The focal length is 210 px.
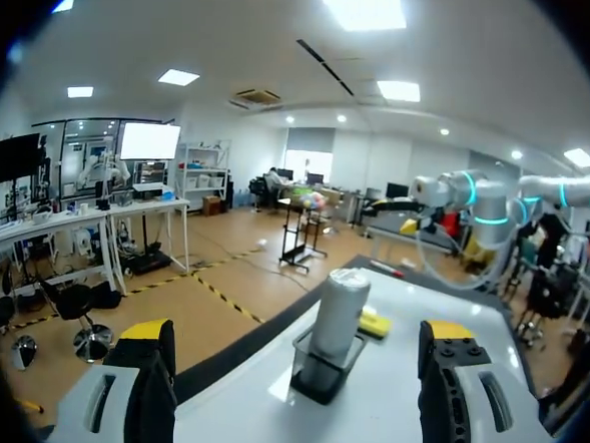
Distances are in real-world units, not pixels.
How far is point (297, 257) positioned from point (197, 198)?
2980 millimetres

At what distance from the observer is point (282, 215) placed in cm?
517.7

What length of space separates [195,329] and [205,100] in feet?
14.945

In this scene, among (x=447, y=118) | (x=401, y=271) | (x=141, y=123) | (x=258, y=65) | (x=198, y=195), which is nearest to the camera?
(x=401, y=271)

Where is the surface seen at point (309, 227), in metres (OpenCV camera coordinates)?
(0.232, 0.091, 3.511)

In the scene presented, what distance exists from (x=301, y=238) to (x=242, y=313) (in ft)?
6.406

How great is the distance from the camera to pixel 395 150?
4.349 metres

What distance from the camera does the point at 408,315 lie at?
1.470 feet

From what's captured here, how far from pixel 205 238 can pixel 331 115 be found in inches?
141.34

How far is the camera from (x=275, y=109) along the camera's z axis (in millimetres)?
4398

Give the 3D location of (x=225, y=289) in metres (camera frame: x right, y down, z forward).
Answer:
(-0.636, 0.614, 1.804)

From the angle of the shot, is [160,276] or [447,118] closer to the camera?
[160,276]

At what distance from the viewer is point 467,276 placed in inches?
99.01

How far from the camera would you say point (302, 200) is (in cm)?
224.4

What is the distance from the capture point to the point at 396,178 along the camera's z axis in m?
4.412

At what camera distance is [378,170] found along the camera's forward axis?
15.160ft

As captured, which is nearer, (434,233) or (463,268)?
(434,233)

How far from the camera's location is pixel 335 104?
12.204 feet

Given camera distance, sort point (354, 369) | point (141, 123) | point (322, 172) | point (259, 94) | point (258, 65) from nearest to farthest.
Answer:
1. point (354, 369)
2. point (141, 123)
3. point (258, 65)
4. point (259, 94)
5. point (322, 172)

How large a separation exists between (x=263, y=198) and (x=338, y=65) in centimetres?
386.1

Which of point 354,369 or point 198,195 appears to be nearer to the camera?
point 354,369

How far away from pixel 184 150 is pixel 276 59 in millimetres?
2896

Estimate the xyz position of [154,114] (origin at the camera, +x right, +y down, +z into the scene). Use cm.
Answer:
(-347.1, -269.3, 392.5)
